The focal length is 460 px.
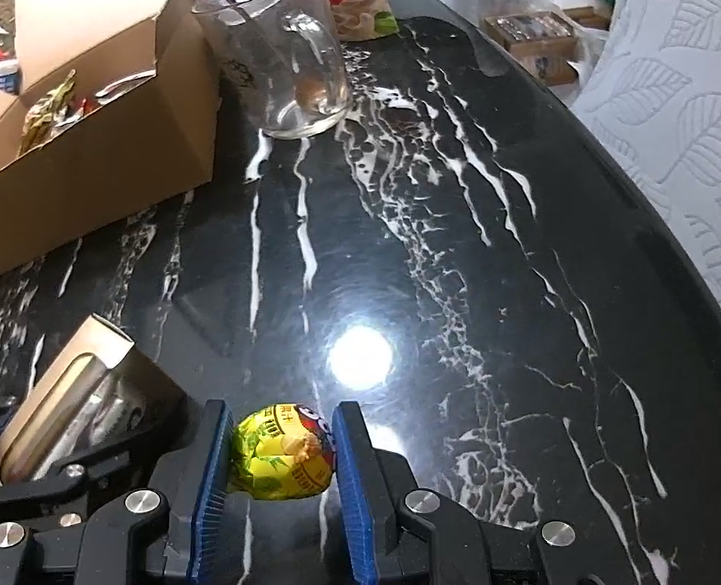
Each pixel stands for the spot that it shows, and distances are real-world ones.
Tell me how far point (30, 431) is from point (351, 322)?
147mm

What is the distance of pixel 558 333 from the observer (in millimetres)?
174

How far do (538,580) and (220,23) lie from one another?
287 millimetres

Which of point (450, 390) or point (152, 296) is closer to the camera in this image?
point (450, 390)

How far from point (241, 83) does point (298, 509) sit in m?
0.249

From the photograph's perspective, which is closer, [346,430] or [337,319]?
[346,430]

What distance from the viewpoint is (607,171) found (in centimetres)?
22.2

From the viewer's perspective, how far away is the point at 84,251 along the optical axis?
0.945 feet

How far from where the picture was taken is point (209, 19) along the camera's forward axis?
0.225 metres

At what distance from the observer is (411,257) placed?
0.215 m

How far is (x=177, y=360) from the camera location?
0.207 meters

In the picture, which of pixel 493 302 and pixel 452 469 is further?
pixel 493 302

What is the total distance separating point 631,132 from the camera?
47.9 cm

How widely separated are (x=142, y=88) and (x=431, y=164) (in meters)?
0.179

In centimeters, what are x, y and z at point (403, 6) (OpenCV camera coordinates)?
(6.1, -31.9, 44.0)

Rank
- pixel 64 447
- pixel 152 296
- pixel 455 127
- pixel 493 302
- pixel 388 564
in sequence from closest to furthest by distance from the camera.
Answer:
pixel 388 564 → pixel 64 447 → pixel 493 302 → pixel 152 296 → pixel 455 127

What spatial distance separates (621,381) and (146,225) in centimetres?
29.3

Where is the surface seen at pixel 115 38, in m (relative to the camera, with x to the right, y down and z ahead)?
(-0.250, -0.278, 0.382)

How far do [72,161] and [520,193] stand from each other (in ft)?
0.902

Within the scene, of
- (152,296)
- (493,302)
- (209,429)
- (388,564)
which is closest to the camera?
(388,564)

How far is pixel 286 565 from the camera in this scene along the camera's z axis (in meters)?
0.140

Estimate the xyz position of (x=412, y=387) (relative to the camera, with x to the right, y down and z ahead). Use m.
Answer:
(0.021, 0.037, 0.175)

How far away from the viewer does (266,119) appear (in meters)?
0.292
